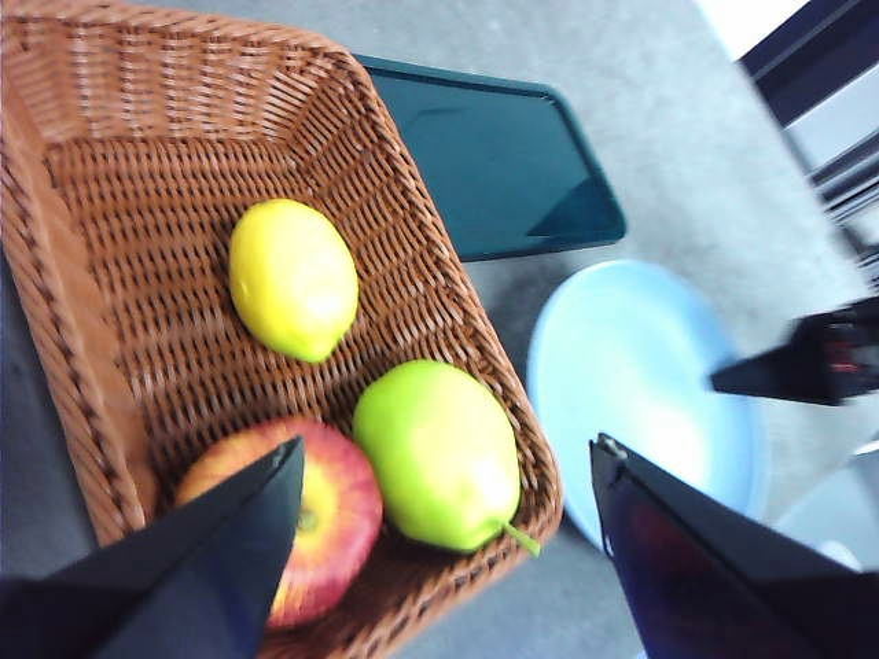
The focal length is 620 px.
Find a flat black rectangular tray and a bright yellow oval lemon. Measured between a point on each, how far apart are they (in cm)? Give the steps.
Flat black rectangular tray: at (501, 165), depth ~ 49.8 cm
Bright yellow oval lemon: at (291, 279), depth ~ 27.3 cm
Gap in the image plane ~ 15.6 cm
Depth gap = 49.8 - 27.3 = 22.5 cm
Straight-line distance = sqrt(gap in the image plane**2 + depth gap**2) = sqrt(15.6**2 + 22.5**2) = 27.4 cm
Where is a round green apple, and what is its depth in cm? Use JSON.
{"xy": [440, 455], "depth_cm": 25.5}
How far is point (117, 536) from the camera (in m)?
0.198
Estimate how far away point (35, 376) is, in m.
0.258
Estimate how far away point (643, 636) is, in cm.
9.6
